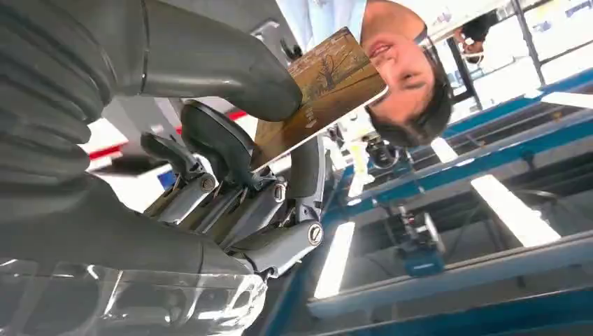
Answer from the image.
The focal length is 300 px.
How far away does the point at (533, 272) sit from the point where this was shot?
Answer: 1.88 m
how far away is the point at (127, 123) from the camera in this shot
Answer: 1.26 m
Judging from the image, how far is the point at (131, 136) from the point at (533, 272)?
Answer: 2.40 m
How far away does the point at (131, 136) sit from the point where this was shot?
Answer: 1.28 m
